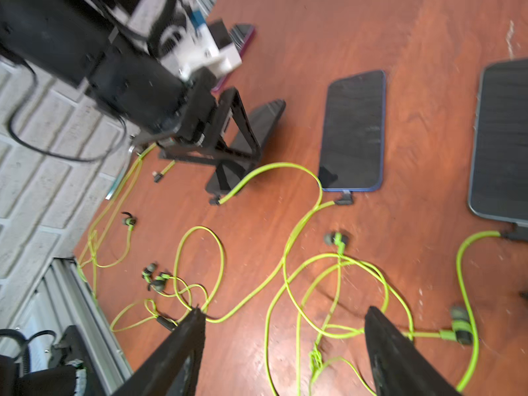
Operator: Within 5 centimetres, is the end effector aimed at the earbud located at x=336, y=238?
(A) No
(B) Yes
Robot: (A)
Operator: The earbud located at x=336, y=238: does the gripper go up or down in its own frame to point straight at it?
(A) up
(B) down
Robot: (B)
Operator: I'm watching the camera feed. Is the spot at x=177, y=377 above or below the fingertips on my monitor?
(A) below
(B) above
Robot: (A)
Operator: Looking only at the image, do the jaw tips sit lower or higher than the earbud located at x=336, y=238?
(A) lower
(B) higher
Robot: (A)
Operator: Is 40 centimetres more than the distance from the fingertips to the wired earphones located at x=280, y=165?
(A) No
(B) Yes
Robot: (B)
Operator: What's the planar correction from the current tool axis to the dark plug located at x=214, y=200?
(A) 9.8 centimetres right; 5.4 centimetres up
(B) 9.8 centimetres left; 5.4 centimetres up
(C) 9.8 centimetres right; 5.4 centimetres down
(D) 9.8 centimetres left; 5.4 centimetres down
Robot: (D)
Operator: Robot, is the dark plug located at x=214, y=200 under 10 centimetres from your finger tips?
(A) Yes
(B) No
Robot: (B)
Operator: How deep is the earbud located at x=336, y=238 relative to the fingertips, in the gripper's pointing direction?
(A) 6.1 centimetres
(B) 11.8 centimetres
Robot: (B)
